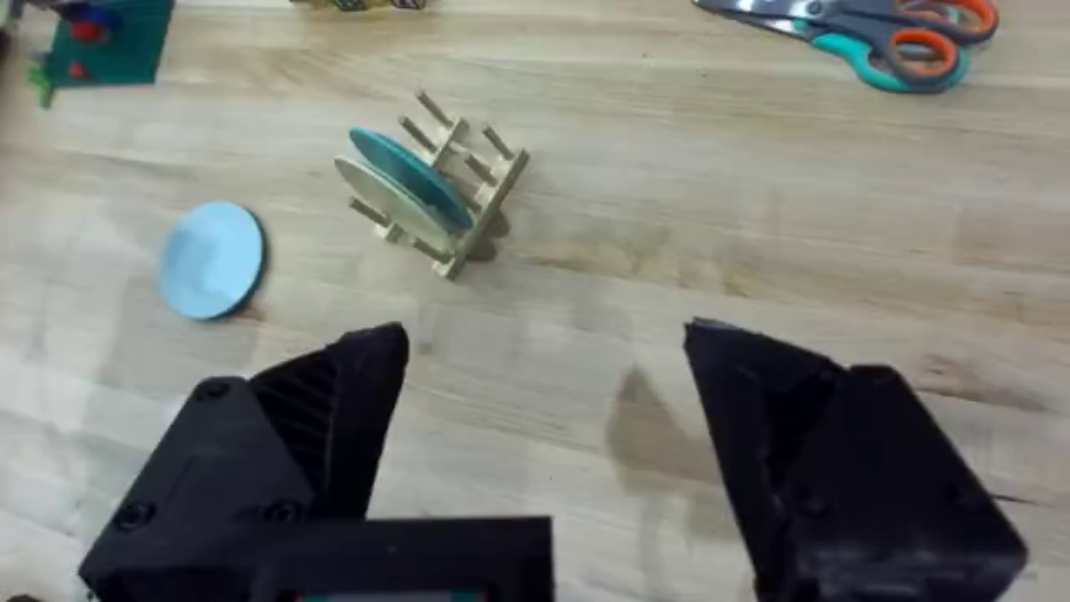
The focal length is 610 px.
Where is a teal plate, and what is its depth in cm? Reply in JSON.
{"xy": [388, 156], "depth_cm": 41.8}
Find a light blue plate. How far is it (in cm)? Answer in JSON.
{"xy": [213, 251], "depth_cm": 58.6}
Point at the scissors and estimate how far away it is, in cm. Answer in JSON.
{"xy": [912, 32], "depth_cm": 43.9}
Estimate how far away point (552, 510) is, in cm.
45.8
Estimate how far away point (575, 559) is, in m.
0.446
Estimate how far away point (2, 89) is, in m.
0.721
